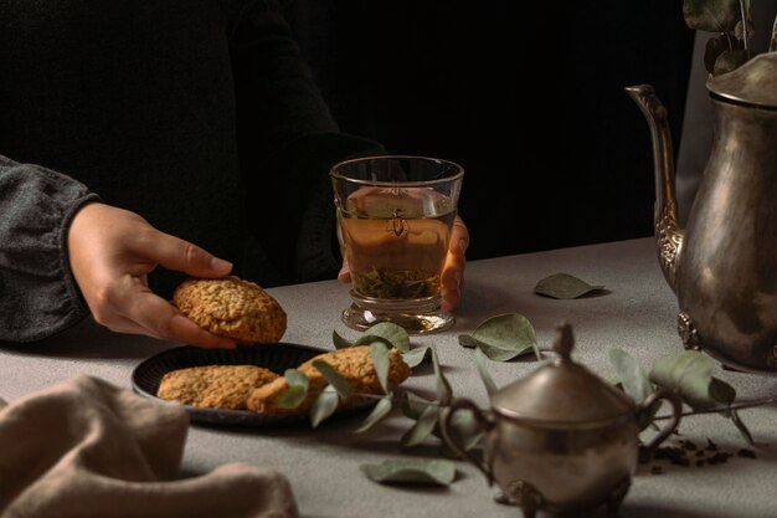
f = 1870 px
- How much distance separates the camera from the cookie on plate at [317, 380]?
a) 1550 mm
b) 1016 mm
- b
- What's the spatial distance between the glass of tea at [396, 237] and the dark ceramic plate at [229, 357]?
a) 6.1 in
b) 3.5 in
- a
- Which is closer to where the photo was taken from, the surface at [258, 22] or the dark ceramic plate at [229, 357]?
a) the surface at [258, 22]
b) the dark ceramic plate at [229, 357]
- b
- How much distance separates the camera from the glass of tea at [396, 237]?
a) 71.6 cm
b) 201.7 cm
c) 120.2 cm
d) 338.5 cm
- c
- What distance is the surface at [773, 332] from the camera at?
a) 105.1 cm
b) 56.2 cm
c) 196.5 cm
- a
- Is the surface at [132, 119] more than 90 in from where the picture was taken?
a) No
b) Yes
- a
